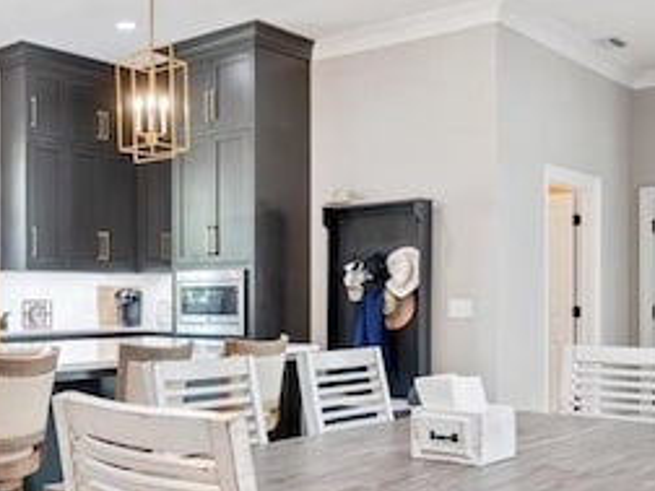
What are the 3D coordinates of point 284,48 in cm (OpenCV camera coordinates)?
(-33, -137, 626)

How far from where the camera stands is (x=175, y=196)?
6511mm

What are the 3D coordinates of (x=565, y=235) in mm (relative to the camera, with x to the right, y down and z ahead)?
(1794, -61, 7364)

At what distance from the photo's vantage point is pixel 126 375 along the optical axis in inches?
130

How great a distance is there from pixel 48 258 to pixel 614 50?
14.4ft

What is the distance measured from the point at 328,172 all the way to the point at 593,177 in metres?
2.01

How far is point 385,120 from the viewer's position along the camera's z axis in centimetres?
613

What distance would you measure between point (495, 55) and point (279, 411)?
2833mm

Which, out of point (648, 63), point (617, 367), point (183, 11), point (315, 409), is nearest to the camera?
point (315, 409)

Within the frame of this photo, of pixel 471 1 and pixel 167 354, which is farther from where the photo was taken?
pixel 471 1

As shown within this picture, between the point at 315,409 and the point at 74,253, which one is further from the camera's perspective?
the point at 74,253

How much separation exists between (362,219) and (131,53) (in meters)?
2.17

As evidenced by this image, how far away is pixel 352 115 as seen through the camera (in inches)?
248

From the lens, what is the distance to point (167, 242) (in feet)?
22.6

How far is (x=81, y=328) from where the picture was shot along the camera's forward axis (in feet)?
22.3

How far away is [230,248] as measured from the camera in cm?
611

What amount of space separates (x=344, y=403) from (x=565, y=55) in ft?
14.4

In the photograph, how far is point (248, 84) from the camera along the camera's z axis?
6076 millimetres

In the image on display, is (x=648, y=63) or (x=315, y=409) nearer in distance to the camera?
(x=315, y=409)

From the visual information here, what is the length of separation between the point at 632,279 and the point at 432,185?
99.9 inches

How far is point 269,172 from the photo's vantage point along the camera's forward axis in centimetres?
612

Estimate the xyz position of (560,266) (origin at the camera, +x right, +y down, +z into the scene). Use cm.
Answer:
(177, 18, 742)

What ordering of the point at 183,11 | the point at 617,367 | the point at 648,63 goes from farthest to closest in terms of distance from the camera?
the point at 648,63
the point at 183,11
the point at 617,367
